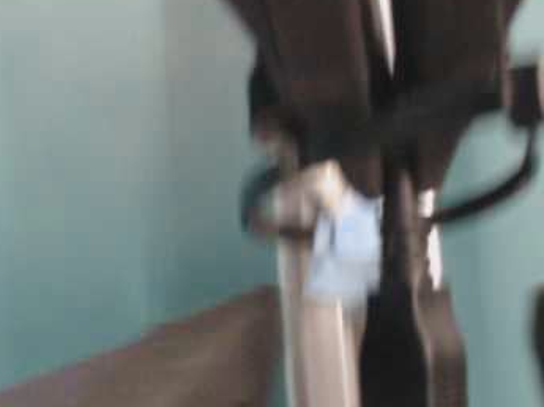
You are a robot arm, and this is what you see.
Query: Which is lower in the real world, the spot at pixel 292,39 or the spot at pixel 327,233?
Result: the spot at pixel 327,233
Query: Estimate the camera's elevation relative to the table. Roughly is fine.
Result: ~211 mm
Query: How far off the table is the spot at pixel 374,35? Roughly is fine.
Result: ~80 mm
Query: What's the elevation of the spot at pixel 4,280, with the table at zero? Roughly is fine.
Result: ~0 mm
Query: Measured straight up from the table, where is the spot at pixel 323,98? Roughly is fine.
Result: ~86 mm
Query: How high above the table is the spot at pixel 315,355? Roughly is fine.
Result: ~25 mm
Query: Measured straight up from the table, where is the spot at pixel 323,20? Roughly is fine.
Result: ~96 mm
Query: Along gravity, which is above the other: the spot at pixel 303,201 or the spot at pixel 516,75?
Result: the spot at pixel 516,75
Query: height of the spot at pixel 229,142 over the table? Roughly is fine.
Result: ~0 mm
